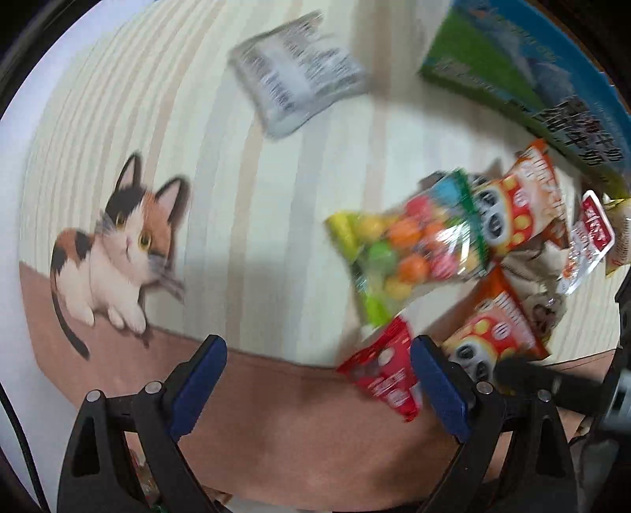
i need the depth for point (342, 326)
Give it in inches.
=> 6.8 in
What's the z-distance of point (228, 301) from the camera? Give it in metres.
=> 0.173 m
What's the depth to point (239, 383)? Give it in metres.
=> 0.184 m
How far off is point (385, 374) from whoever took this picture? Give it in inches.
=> 6.1 in
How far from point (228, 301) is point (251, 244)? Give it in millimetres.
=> 47 mm
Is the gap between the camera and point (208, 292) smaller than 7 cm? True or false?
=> false
